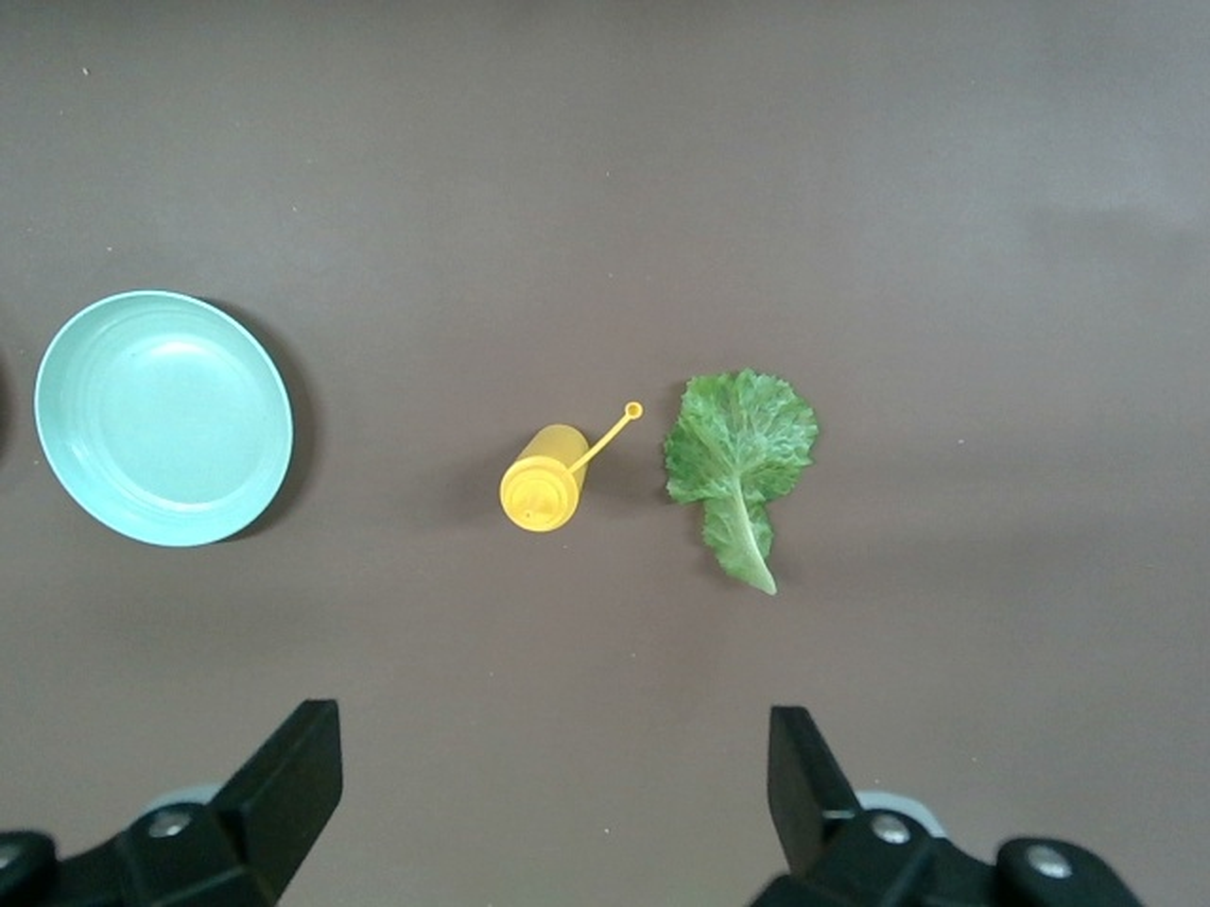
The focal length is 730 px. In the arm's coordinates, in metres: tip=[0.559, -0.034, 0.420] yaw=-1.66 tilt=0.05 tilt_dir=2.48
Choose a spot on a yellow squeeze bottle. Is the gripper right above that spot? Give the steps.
Yellow squeeze bottle: at (539, 486)
Where the gripper would land: (605, 447)
Gap right in the picture ≈ -0.036 m
Gap up in the picture ≈ -0.001 m
Picture right, in the arm's axes = (cos(yaw), sin(yaw)) = (cos(-1.66), sin(-1.66)) = (-0.089, -0.996)
Picture up, in the arm's axes = (-sin(yaw), cos(yaw)) = (0.996, -0.089)
Move = gap right * picture right + gap up * picture up = -0.036 * (-0.089, -0.996) + (-0.001) * (0.996, -0.089) = (0.002, 0.036) m
New position = tip + move = (0.559, -0.034) + (0.002, 0.036) = (0.561, 0.002) m
Distance to move = sqrt(0.002^2 + 0.036^2) = 0.036 m
Lined up (within 0.02 m)? 0.036 >= 0.02, so no
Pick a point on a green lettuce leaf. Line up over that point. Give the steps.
Green lettuce leaf: at (738, 444)
Where the gripper would land: (605, 447)
Gap right in the picture ≈ 0.101 m
Gap up in the picture ≈ 0.004 m
Picture right, in the arm's axes = (cos(yaw), sin(yaw)) = (cos(-1.66), sin(-1.66)) = (-0.089, -0.996)
Picture up, in the arm's axes = (-sin(yaw), cos(yaw)) = (0.996, -0.089)
Move = gap right * picture right + gap up * picture up = 0.101 * (-0.089, -0.996) + 0.004 * (0.996, -0.089) = (-0.005, -0.101) m
New position = tip + move = (0.559, -0.034) + (-0.005, -0.101) = (0.554, -0.135) m
Distance to move = sqrt((-0.005)^2 + (-0.101)^2) = 0.101 m
Lined up to begin with (within 0.02 m)? 0.101 >= 0.02, so no
